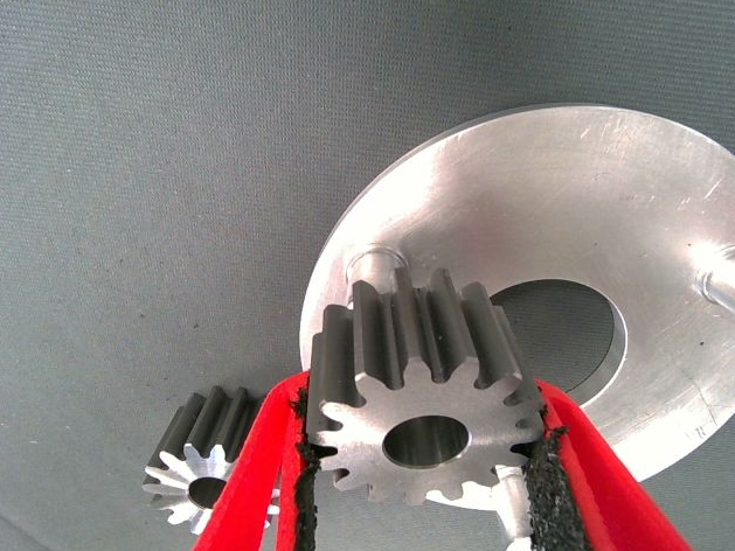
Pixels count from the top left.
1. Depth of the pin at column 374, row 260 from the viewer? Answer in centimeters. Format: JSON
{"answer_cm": 11.1}
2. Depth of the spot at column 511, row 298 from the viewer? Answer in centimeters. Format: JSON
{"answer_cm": 12.5}
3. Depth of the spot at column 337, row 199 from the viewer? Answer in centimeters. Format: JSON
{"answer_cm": 11.7}
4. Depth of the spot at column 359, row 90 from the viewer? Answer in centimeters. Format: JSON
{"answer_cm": 10.6}
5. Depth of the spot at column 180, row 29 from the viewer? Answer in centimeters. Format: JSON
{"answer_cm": 10.1}
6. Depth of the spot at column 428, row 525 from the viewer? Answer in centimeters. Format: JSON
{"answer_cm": 17.3}
